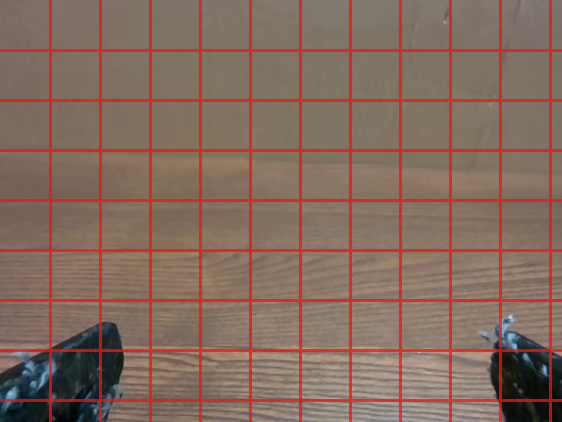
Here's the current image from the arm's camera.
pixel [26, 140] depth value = 64.2 centimeters
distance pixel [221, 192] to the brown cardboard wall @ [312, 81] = 21.6 centimeters
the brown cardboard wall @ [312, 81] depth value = 56.9 centimeters
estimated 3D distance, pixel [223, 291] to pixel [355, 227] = 18.1 centimeters
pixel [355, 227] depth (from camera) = 45.4 centimeters
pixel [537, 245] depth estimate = 42.4 centimeters
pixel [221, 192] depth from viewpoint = 52.3 centimeters
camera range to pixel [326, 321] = 32.5 centimeters
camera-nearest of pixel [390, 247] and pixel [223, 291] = pixel [223, 291]
